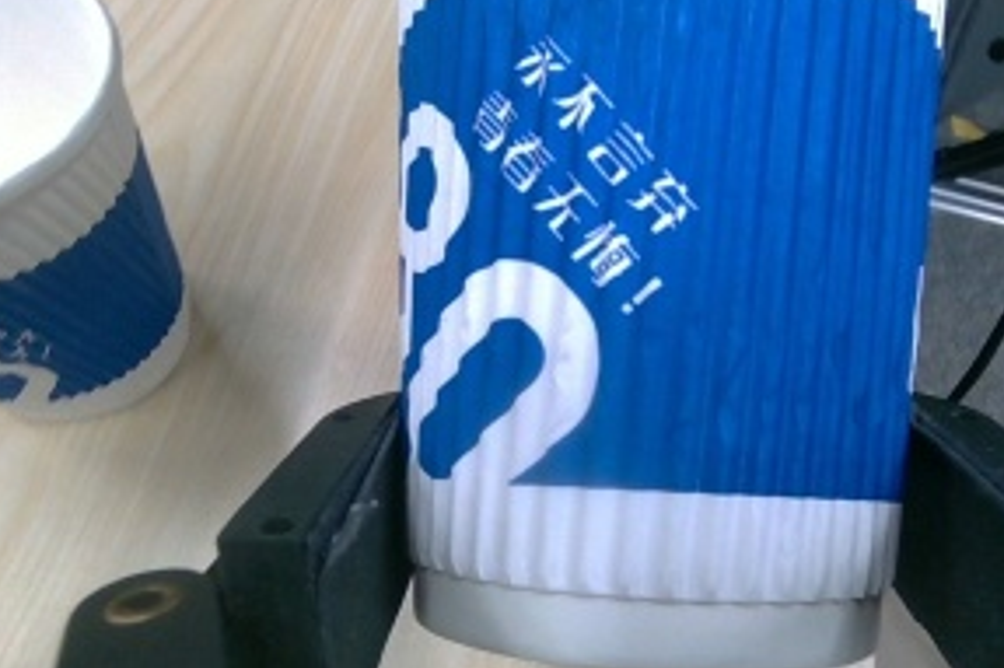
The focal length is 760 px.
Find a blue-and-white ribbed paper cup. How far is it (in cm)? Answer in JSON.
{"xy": [669, 127], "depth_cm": 6.7}
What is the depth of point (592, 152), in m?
0.068
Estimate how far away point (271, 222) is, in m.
0.239
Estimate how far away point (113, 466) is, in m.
0.197
